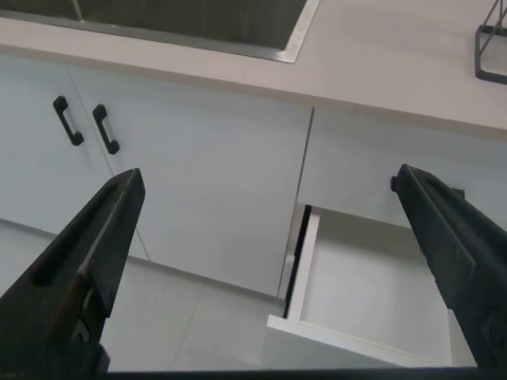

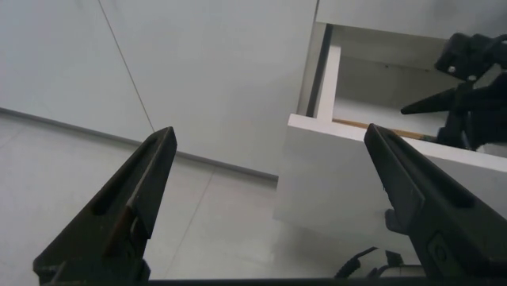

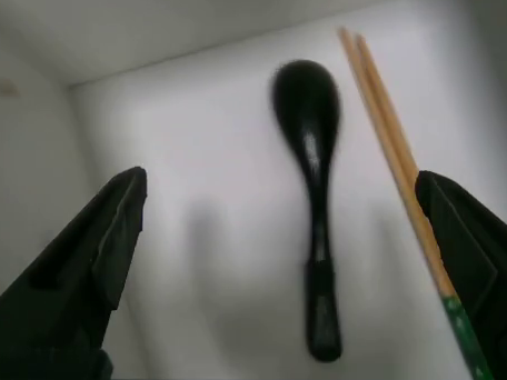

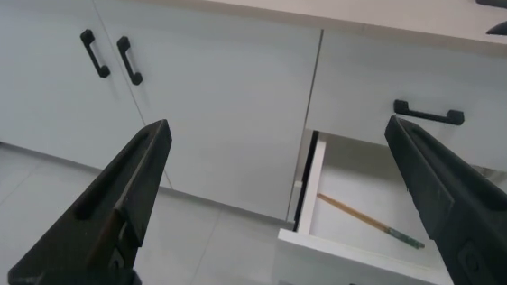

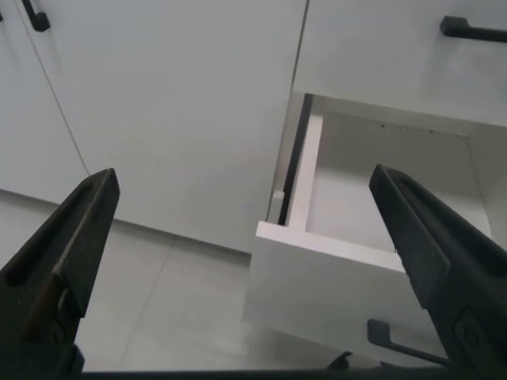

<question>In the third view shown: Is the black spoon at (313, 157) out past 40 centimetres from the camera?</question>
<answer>No.</answer>
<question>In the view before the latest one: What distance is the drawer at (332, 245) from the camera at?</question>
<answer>42.5 centimetres.</answer>
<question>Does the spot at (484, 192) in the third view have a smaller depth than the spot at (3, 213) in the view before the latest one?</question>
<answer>Yes.</answer>
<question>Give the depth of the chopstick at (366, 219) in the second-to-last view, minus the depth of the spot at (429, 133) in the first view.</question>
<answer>21.3 centimetres.</answer>
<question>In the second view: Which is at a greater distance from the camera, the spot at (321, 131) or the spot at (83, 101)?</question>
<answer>The spot at (83, 101).</answer>
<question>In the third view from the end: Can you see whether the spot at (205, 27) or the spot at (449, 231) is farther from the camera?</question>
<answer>The spot at (205, 27).</answer>
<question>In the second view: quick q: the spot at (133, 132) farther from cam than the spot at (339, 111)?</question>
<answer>Yes.</answer>
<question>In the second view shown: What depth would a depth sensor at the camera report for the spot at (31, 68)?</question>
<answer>61.8 centimetres.</answer>
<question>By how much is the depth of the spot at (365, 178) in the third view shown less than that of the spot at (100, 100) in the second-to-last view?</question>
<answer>43.7 centimetres.</answer>
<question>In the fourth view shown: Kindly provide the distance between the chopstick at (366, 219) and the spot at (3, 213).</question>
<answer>110.4 centimetres.</answer>
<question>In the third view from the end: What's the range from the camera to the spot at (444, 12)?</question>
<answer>22.7 centimetres.</answer>
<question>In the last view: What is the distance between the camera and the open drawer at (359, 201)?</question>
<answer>55.0 centimetres.</answer>
